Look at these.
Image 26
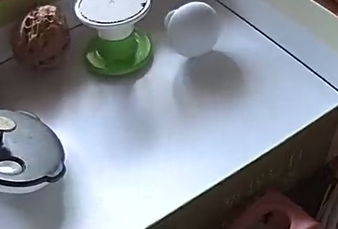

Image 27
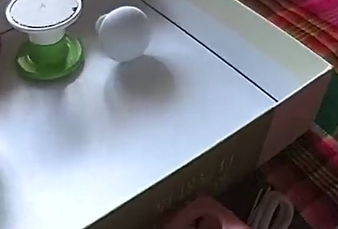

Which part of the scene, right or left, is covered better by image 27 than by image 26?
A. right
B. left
A.
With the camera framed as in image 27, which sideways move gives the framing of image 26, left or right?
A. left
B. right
A.
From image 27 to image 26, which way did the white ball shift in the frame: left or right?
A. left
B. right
B.
